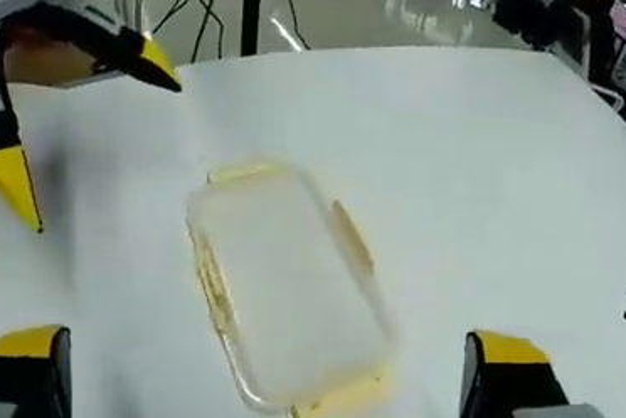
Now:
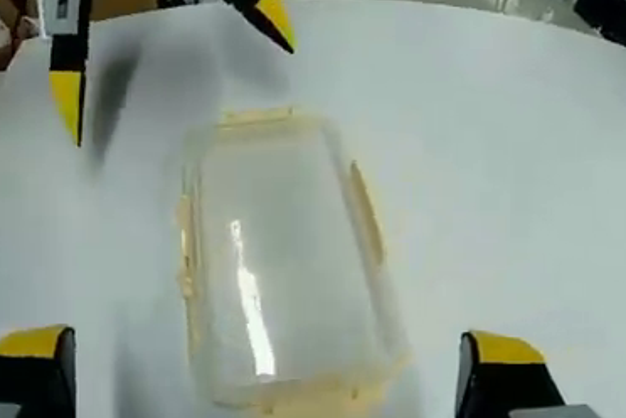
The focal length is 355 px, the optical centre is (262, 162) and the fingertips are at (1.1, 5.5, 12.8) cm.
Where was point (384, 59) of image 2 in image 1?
[336, 107]
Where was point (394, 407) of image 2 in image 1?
[400, 390]
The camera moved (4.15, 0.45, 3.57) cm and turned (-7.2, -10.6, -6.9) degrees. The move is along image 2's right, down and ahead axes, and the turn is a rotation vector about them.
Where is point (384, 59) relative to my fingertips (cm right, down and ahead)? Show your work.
Match in image 1: (336, 107)
Lens distortion: too large to triangulate
Depth by eye ≈ 31.5 cm
Right of the camera ≈ 11.6 cm
Down from the camera ≈ -9.8 cm
From the fingertips = (right, down, depth) - fingertips = (11.6, -9.8, 31.5) - (1.1, 5.5, 12.8) = (10.5, -15.3, 18.7) cm
Between the fingers? no
